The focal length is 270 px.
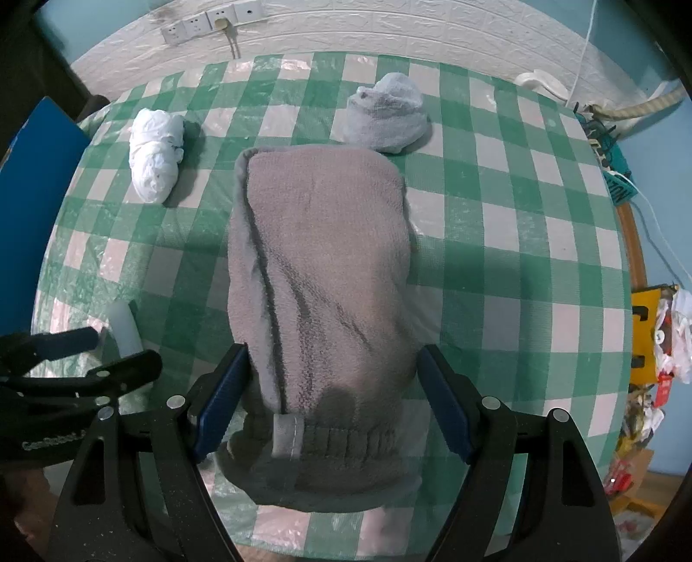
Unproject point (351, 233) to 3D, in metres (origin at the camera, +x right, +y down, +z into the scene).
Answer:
(0.008, -0.023, 0.131)

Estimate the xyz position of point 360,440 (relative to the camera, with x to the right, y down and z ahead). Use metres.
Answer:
(0.011, 0.068, 0.098)

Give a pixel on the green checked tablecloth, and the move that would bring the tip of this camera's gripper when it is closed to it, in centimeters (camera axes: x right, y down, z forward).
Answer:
[510,242], offset (12.6, -6.4, 3.3)

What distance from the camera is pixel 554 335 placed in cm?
14.2

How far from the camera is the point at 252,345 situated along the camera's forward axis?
107mm

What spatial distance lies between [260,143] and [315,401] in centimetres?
18.8

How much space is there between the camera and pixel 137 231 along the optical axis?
17.4 centimetres

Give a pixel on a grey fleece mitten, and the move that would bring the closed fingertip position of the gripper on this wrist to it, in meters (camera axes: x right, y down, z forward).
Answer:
(320, 276), offset (-0.008, -0.038, -0.007)

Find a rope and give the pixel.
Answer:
[623, 112]

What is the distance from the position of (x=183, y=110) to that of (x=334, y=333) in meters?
0.261

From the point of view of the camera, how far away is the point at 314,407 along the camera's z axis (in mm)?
99

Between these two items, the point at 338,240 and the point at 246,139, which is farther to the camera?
the point at 246,139

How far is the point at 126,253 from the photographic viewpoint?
0.555 feet

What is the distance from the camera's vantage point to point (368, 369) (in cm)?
10.7

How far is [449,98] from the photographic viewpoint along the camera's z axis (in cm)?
18.6

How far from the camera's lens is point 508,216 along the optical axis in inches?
6.56

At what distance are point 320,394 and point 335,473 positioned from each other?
3.6 centimetres

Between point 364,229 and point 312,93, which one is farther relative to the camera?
point 312,93

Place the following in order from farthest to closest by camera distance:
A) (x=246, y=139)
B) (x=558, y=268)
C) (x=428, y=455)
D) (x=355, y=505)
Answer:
(x=246, y=139)
(x=558, y=268)
(x=428, y=455)
(x=355, y=505)

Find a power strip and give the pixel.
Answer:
[212, 21]

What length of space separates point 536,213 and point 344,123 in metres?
0.172
